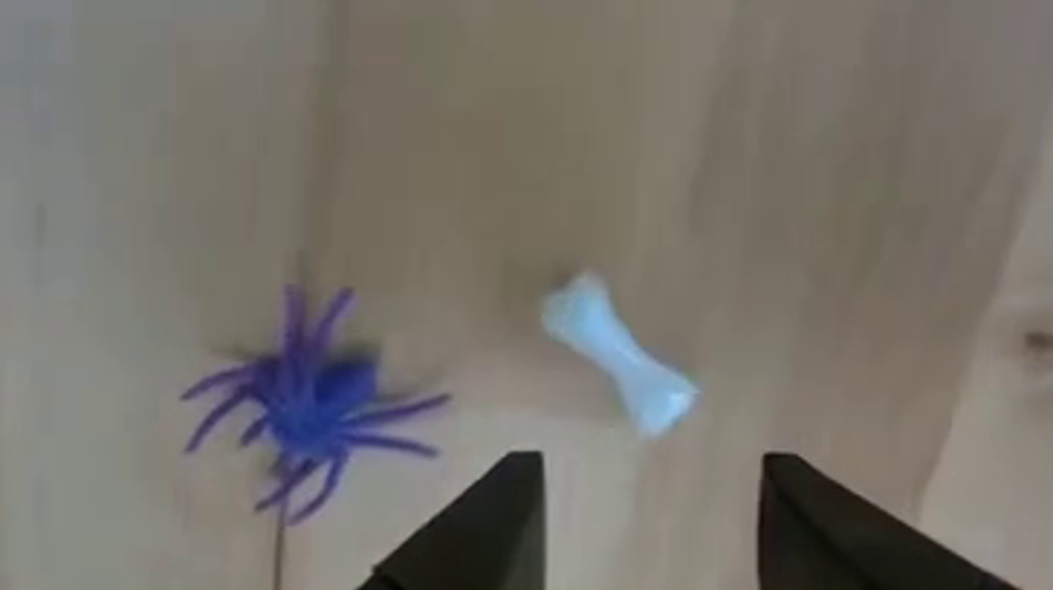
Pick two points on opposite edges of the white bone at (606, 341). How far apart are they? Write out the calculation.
True size ≈ 2.5 cm
Edges: (559, 289), (680, 421)
Apparent size = √((680 − 559)² + (421 − 289)²) = 179 px
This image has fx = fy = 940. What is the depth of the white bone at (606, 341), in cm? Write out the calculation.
Depth = focal length × true size ÷ apparent size = 940 × 2.5 ÷ 179 = 13.1 cm
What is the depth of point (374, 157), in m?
0.116
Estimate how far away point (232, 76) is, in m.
0.112
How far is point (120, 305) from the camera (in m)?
0.122
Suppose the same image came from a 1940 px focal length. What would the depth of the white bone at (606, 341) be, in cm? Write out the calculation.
Depth = focal length × true size ÷ apparent size = 1940 × 2.5 ÷ 179 = 27.1 cm
